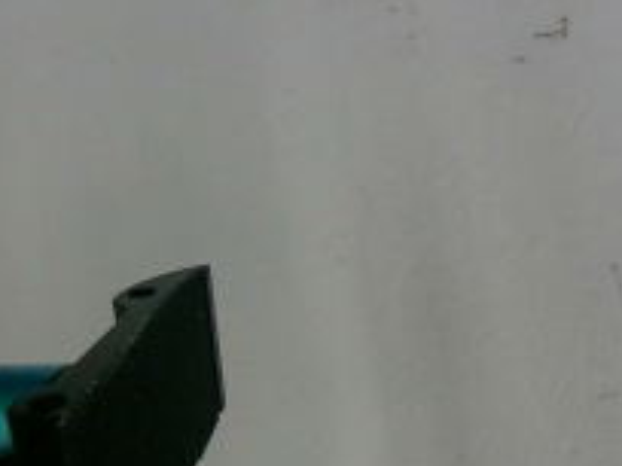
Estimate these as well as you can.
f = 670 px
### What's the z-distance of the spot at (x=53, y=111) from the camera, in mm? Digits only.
261

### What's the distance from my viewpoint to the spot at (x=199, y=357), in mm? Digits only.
99

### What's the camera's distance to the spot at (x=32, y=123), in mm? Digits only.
261

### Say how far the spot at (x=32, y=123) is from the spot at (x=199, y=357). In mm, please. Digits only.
191

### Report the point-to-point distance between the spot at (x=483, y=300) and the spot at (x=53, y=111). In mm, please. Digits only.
171

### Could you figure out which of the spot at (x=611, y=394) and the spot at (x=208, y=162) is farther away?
spot at (x=208, y=162)

